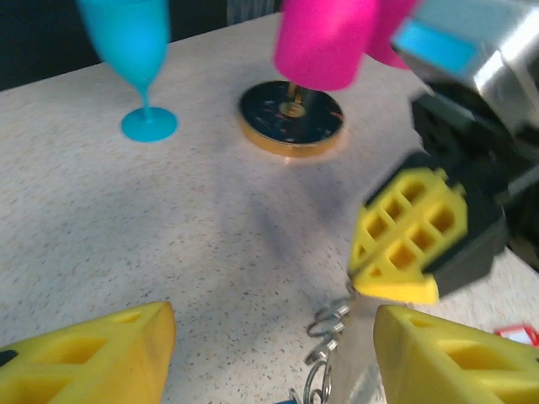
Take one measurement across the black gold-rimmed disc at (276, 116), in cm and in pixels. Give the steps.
True size ≈ 14.4 cm
Edge pixels: (239, 105), (338, 134)
Size in the image = √((338 − 239)² + (134 − 105)²) = 103 px
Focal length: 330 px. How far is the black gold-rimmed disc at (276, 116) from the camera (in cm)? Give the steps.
Distance = focal length × true size ÷ size in the image = 330 × 14.4 ÷ 103 = 46.1 cm
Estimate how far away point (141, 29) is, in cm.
32.4
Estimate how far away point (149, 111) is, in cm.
43.2
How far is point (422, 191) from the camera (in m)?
0.151
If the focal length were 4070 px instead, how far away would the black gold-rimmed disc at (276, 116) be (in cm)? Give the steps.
Distance = focal length × true size ÷ size in the image = 4070 × 14.4 ÷ 103 = 569.0 cm
